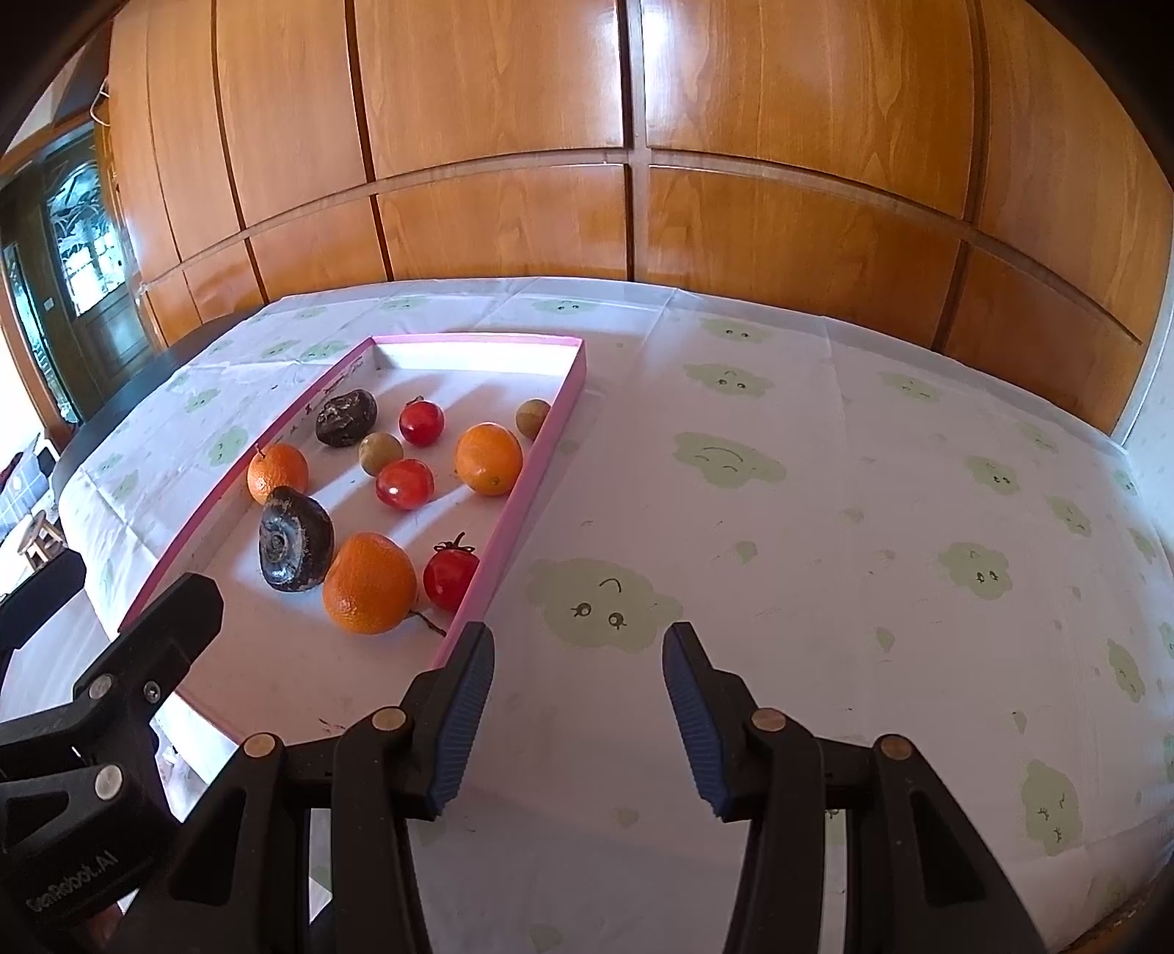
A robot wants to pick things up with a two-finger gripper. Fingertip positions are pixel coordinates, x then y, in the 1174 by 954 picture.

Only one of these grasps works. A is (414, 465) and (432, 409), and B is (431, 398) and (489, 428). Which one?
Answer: A

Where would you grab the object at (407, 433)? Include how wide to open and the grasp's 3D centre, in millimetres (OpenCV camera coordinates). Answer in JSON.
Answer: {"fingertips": [[388, 448], [462, 424]], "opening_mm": 50, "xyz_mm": [-95, -47, 269]}

